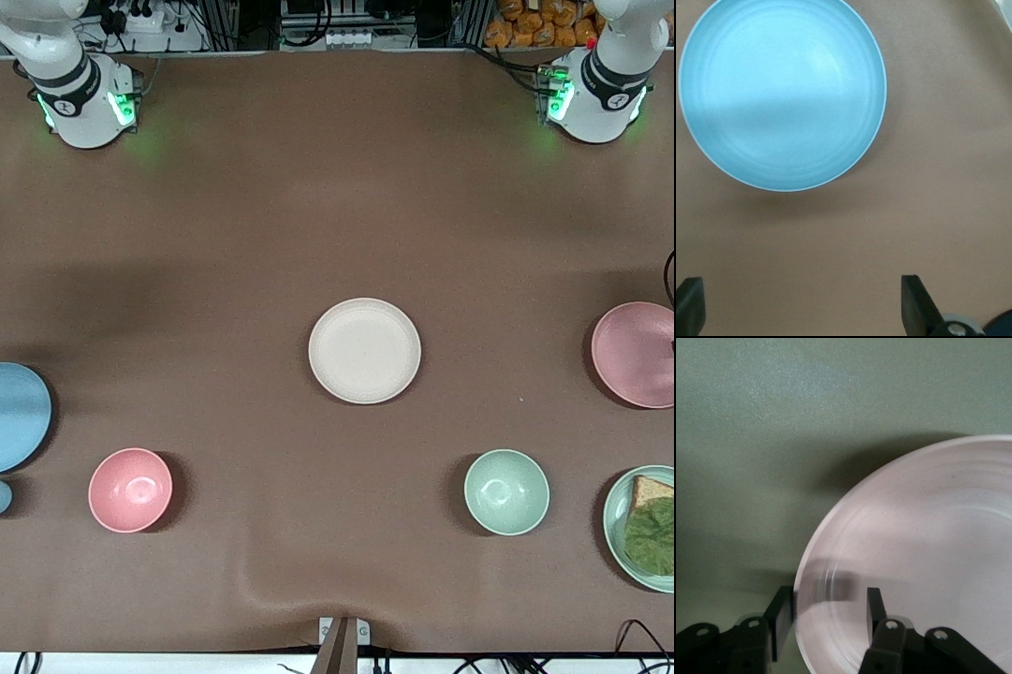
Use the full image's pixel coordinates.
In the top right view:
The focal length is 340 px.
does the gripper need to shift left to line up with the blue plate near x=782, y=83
Yes.
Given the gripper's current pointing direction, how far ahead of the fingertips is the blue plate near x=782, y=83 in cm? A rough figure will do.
19 cm.
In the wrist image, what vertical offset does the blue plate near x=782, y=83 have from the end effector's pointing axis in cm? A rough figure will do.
11 cm up.
